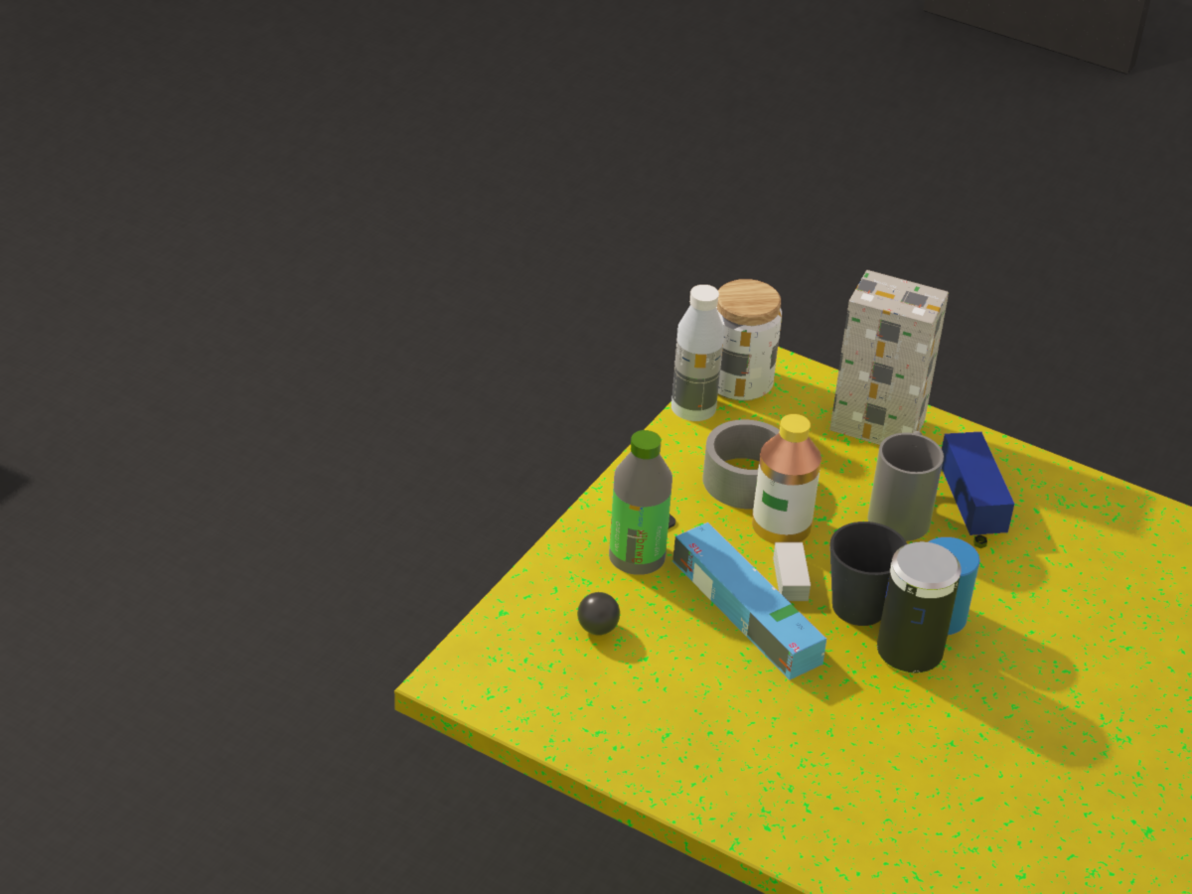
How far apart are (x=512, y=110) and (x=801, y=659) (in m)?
2.278

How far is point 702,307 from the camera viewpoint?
90.03 inches

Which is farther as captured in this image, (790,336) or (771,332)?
(790,336)

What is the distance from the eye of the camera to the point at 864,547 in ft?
7.043

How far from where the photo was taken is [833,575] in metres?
2.112

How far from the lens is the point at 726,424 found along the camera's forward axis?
2.296 m

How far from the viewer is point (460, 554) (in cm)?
315.6

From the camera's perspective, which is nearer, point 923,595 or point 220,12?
point 923,595

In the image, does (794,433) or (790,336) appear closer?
(794,433)

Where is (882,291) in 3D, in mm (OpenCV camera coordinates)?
(307, -167, 2273)

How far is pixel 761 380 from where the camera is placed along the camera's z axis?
2.388 m

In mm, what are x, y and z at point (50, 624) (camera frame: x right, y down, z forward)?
(-773, 251, 3006)

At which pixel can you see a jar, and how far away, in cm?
(748,338), 234.2 cm

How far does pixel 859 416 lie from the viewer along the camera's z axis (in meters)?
2.344

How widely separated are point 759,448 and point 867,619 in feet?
0.889

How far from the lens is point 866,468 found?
2.325m

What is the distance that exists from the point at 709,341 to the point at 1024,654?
481 millimetres

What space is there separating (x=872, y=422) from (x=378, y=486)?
44.40 inches
